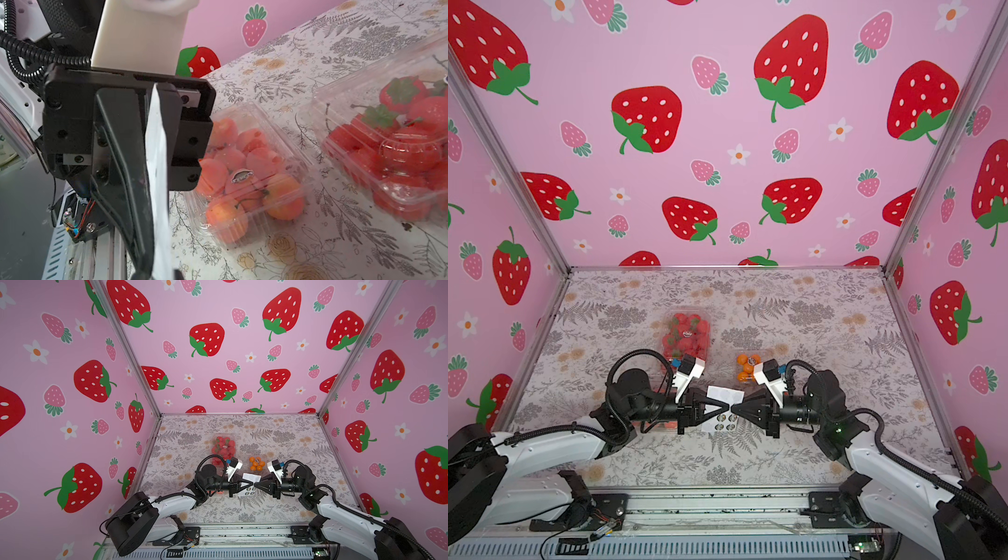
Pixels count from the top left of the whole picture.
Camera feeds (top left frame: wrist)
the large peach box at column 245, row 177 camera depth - 320 mm
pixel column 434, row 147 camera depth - 279 mm
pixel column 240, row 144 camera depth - 366 mm
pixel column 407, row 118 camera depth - 310 mm
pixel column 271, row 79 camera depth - 578 mm
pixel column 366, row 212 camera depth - 322 mm
